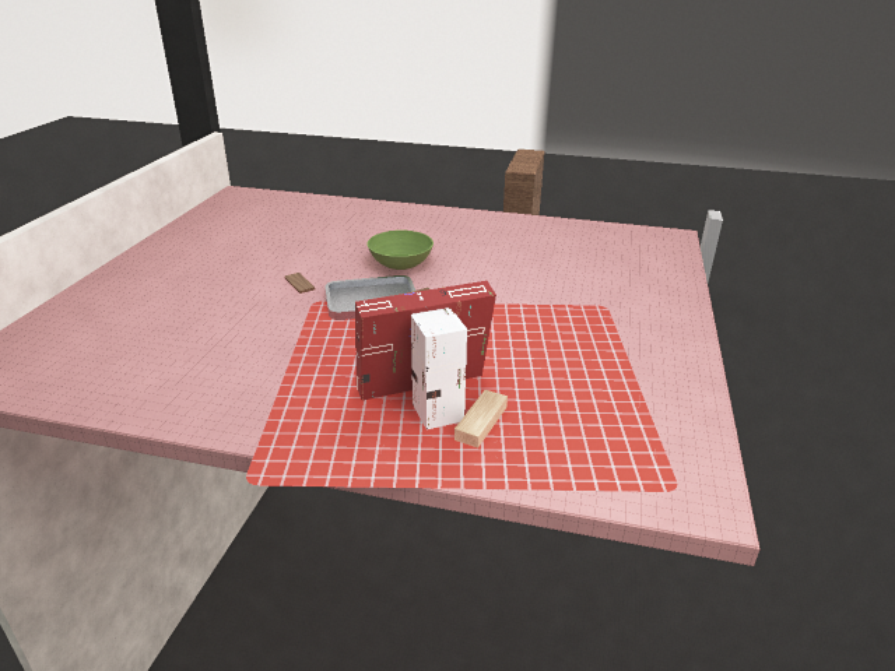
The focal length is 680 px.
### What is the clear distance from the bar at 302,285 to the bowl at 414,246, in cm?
12.5 centimeters

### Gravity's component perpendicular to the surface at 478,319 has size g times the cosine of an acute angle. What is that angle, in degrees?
78°

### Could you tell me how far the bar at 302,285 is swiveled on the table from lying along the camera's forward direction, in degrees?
34°

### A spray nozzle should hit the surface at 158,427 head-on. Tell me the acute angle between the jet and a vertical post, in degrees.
0°

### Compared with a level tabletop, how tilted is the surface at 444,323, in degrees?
0°

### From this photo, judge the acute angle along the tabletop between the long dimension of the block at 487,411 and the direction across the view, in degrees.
63°

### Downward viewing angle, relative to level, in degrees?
31°

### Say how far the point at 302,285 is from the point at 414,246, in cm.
24.0 centimeters

